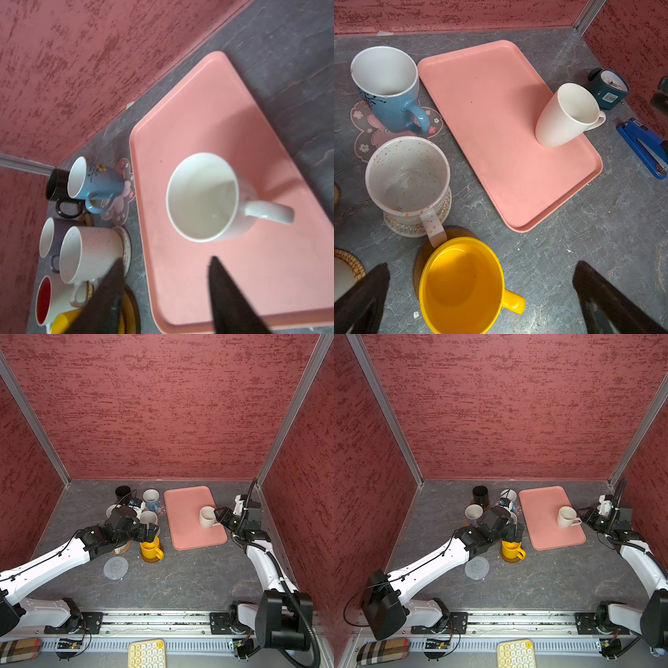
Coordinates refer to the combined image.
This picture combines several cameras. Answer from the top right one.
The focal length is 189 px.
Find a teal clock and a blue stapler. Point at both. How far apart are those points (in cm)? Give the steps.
Teal clock: at (609, 88), depth ≈ 43.8 cm
Blue stapler: at (650, 147), depth ≈ 43.9 cm
Difference in the image plane ≈ 16.1 cm
Depth difference = 43.9 - 43.8 = 0.1 cm
Straight-line distance = √(difference in the image plane² + depth difference²) = √(16.1² + 0.1²) = 16.1 cm
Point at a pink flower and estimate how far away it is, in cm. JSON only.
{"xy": [366, 135], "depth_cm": 31.7}
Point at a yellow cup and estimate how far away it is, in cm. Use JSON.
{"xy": [459, 286], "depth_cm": 25.9}
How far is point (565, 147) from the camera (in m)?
0.41
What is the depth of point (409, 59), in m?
0.26
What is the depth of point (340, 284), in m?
0.20
